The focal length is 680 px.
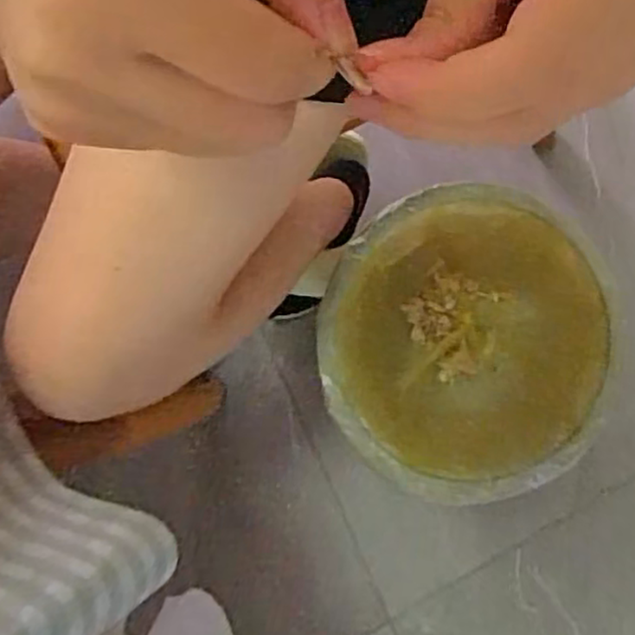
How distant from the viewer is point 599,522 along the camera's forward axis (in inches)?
33.71

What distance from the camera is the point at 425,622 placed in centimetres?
90.2

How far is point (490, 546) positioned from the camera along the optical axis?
2.906 ft

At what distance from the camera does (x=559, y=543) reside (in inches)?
34.06

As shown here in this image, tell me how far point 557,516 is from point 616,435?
0.398ft

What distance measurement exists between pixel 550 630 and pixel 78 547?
2.088 ft

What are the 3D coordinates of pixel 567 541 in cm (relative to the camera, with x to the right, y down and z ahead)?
(31.4, 26.6, 86.4)

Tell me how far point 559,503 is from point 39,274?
67.6cm

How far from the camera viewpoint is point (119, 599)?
43.7 centimetres

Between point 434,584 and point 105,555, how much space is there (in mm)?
561

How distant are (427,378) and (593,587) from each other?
318mm

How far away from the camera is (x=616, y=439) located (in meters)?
0.862

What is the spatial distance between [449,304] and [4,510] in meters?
0.511

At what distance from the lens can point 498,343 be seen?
0.827m

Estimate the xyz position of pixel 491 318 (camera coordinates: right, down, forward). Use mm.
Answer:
(218, 0, 831)

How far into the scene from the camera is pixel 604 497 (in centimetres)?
85.7

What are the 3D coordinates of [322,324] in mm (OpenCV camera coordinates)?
(12, 1, 619)

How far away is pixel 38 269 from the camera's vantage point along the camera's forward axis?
0.441 meters
